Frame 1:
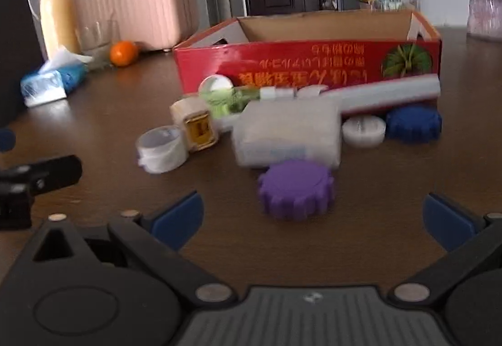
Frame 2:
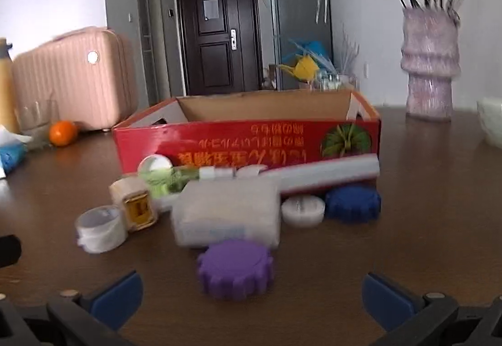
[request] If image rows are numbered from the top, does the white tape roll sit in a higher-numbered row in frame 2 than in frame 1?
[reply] Yes
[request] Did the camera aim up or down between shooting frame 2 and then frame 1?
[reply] Down
